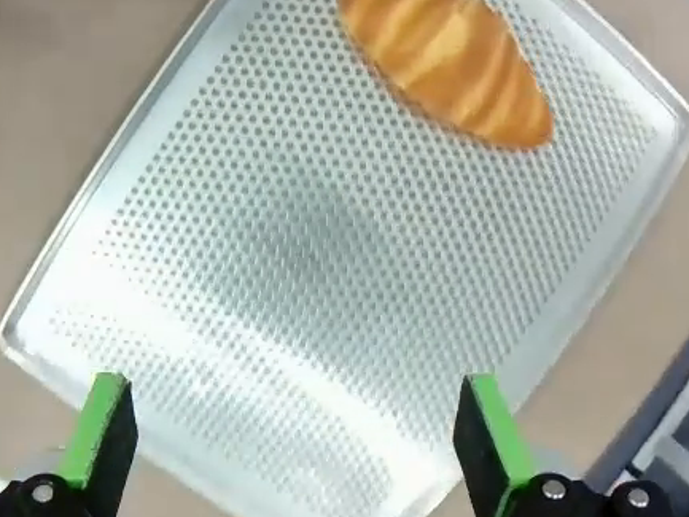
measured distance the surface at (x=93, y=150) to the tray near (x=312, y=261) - 6.1 inches
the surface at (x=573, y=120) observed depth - 13.7 inches
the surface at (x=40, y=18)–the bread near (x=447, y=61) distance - 10.2 inches
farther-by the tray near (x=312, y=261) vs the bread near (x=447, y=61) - 2.3 inches
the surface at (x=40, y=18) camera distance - 12.4 inches
